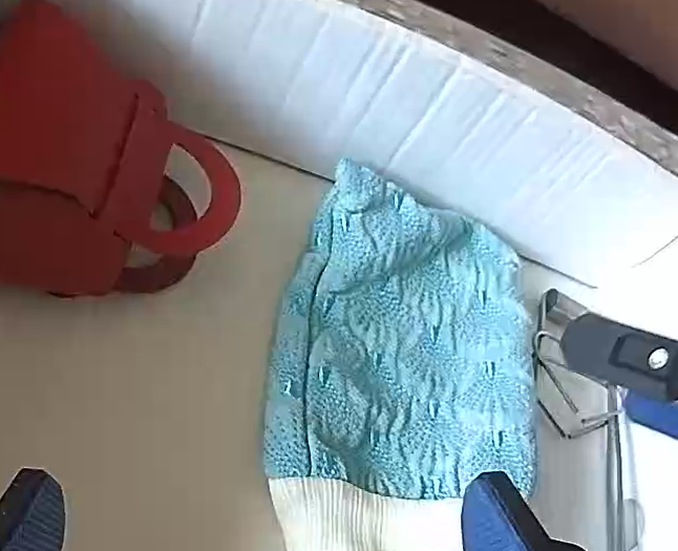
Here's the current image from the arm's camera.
Prompt: is the handbag located at (x=44, y=170) further away than 34 cm from cam
Write 1 for yes and 0 for no.
Response: 0

Prompt: depth from camera for the box located at (x=318, y=55)
Response: 27.2 cm

Prompt: What's the z-distance of point (x=394, y=397) from the camera?
Response: 27.9 cm

Prompt: What depth would a depth sensor at the camera report for point (x=634, y=210)?
Response: 32.7 cm

Prompt: How far is the box located at (x=318, y=55) away from the handbag located at (x=44, y=170)?
Response: 13.0 cm

Prompt: Point (x=634, y=210) is how far from point (x=394, y=397)?
Response: 17.1 cm

